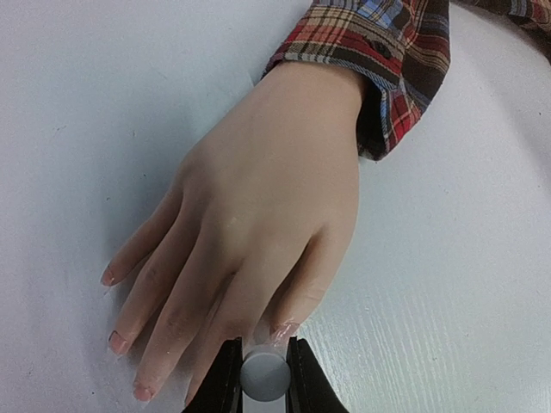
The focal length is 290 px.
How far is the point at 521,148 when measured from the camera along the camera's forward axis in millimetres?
186

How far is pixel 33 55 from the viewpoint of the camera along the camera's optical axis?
0.176m

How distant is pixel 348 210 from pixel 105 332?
13.6 cm

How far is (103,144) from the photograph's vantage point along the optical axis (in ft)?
0.508

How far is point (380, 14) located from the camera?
144mm

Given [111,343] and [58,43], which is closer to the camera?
[111,343]

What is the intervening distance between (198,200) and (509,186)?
22.1 cm

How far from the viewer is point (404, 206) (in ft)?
0.520

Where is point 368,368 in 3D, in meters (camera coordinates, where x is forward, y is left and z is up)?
(0.129, -0.052, -0.087)

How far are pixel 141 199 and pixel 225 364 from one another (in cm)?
10.4

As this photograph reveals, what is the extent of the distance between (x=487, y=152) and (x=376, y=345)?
164mm

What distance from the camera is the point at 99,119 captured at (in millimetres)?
160

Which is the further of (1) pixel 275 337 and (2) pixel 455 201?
(2) pixel 455 201

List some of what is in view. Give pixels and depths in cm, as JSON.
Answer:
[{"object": "round white cap", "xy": [265, 377], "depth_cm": 6.8}]

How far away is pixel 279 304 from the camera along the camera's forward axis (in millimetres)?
126

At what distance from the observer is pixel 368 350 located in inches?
5.22

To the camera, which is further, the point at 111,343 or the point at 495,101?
the point at 495,101

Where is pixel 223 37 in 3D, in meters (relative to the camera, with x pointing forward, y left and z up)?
(0.187, 0.032, 0.117)
